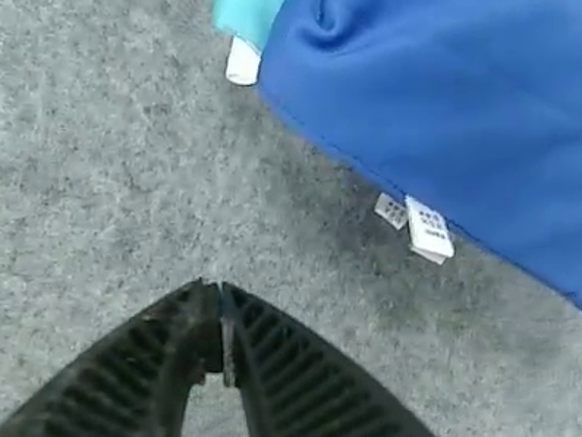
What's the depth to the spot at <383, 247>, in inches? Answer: It's 11 inches away.
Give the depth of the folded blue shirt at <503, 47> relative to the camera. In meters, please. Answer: I'd estimate 0.20 meters.
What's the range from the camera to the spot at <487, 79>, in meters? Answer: That's 0.20 meters.
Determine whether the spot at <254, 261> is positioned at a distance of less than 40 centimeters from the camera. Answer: yes
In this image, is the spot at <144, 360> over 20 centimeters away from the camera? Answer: no
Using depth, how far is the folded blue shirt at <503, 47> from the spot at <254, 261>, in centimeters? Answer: Estimated: 11 centimeters.
